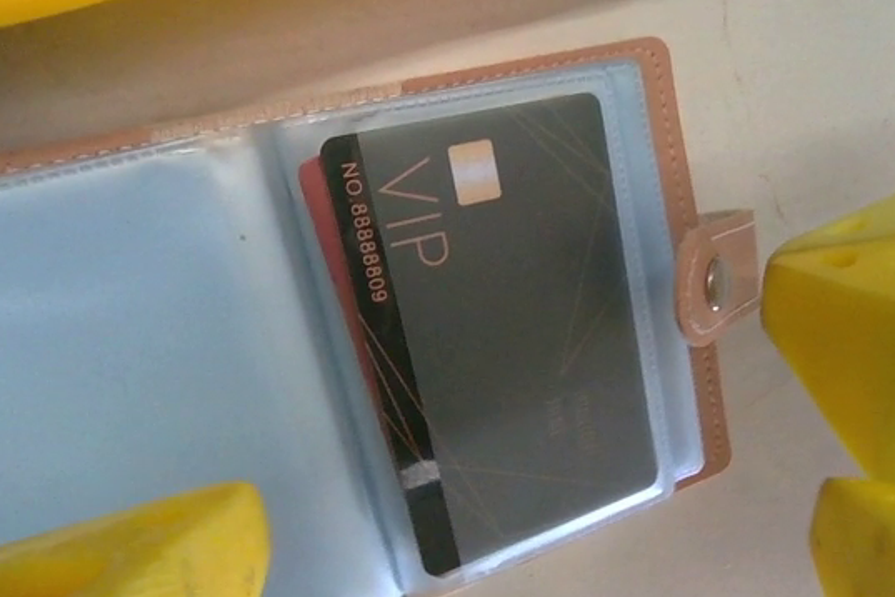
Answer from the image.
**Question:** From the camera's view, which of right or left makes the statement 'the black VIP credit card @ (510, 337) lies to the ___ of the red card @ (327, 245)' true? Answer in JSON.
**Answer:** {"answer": "right"}

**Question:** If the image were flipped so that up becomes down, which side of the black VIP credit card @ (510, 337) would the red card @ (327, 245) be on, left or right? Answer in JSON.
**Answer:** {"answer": "left"}

